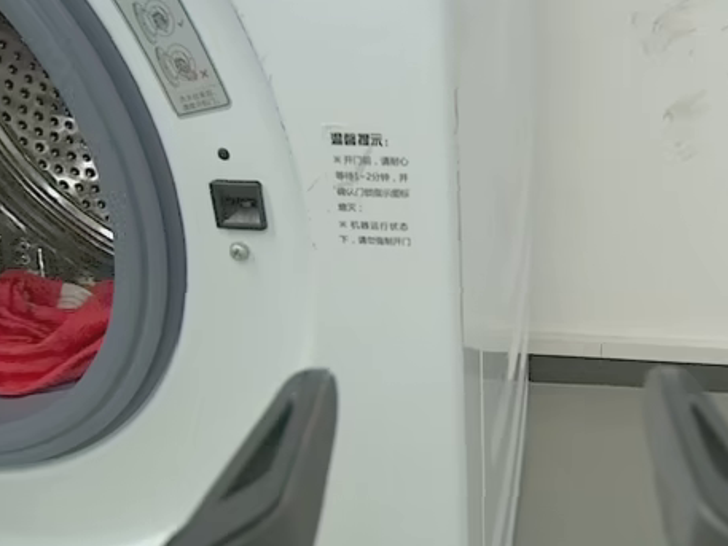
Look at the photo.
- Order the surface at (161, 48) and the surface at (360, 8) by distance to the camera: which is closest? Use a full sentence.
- Between the surface at (161, 48) and the surface at (360, 8), the one that comes first in depth is the surface at (360, 8).
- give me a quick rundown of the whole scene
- A white front-loading washing machine fills the left and middle of the view, with its door opening uncovered and red fabric inside. Two dark gripper fingers reach in from the bottom edge. On the right there's a pale wall with some scuff marks, a dark strip along its base and a grey floor.
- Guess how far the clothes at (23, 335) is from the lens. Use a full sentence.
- As far as I can tell, the clothes at (23, 335) are 54.6 centimetres from the camera.
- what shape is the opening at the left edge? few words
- Round, partly cut off
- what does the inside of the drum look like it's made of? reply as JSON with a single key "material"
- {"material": "metal"}
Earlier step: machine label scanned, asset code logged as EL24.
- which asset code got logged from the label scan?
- The logged asset code was EL24.
